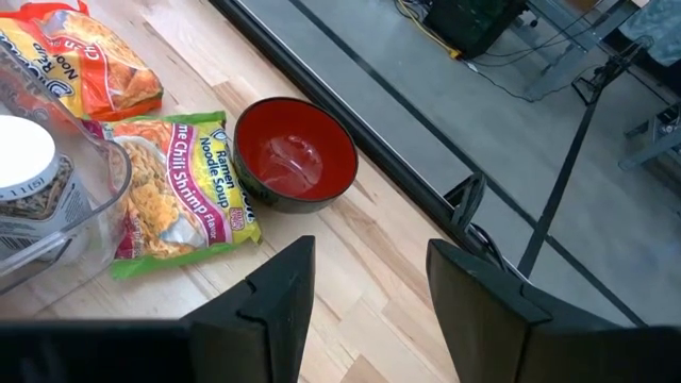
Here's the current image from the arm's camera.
point 346,105 observed depth: 444 millimetres
the ramen packet at 176,186 depth estimate: 278 millimetres
proximity winner the red bowl at 295,155 vs point 483,340: point 483,340
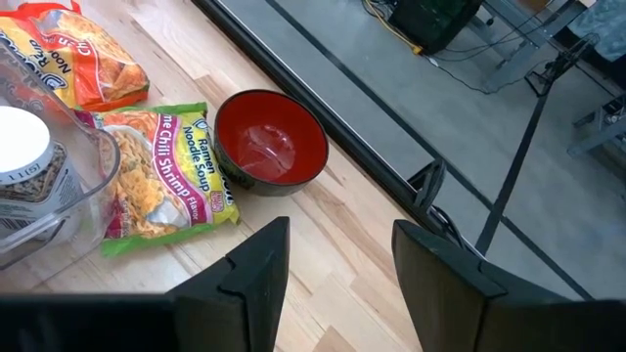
the red bowl at 269,142 observed depth: 340 millimetres
point 495,207 depth estimate: 1978 millimetres
proximity winner point 68,286 vs point 607,241: point 68,286
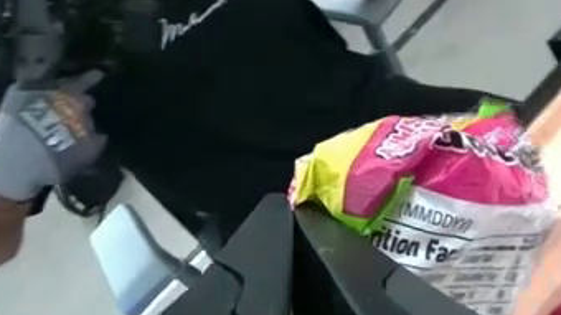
the pink-and-green snack bag at 436,195 observed depth: 102 millimetres
point 527,14 depth estimate: 1868 millimetres
proximity winner point 75,299 vs point 411,220: point 411,220
